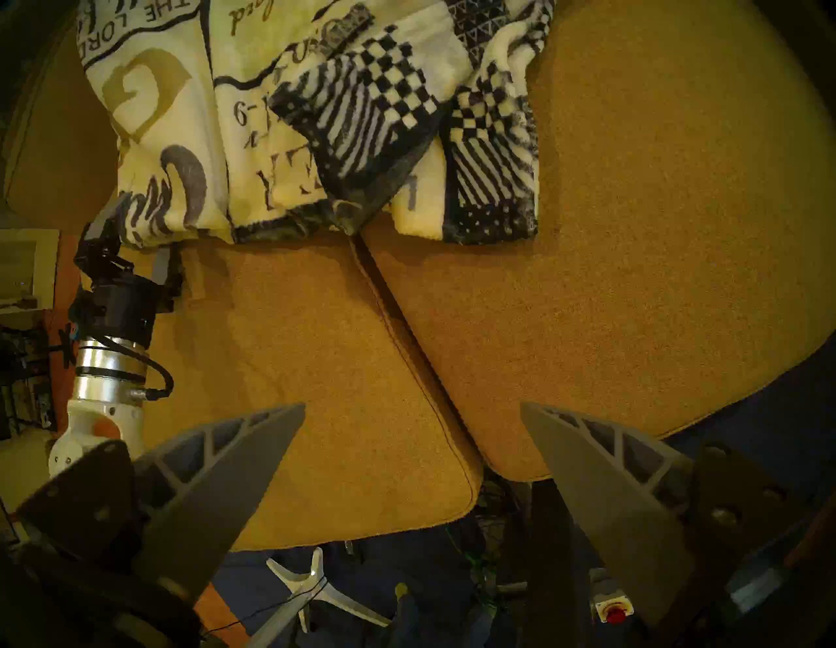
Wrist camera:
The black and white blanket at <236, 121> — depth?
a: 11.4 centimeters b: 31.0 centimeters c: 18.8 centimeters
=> b
